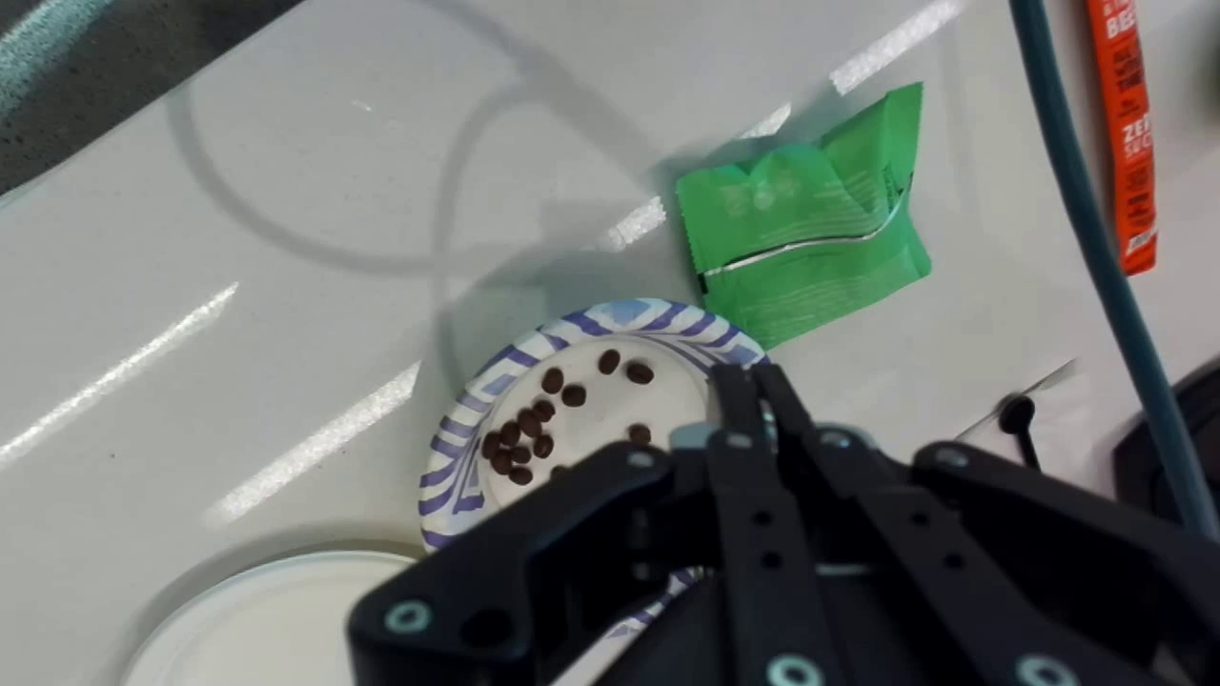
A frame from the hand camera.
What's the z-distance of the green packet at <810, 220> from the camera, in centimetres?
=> 26.2 cm
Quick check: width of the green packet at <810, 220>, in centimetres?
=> 8.9 cm
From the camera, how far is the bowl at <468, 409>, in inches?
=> 9.3 in
